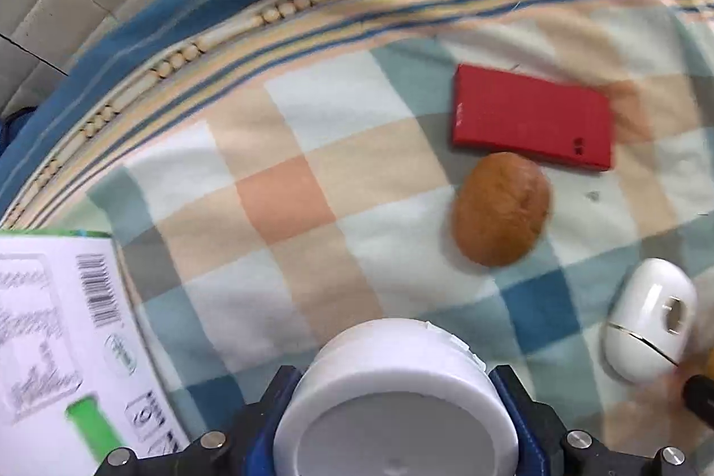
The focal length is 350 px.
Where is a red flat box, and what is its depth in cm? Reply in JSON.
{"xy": [531, 124], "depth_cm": 11.2}
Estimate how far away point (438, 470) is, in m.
0.08
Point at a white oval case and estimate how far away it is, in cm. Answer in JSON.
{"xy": [650, 320], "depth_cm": 11.1}
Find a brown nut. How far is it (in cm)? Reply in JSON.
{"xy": [502, 209], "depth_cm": 10.4}
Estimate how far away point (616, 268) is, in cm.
12.5
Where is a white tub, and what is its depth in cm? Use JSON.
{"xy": [394, 435], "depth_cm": 7.6}
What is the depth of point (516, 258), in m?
0.11
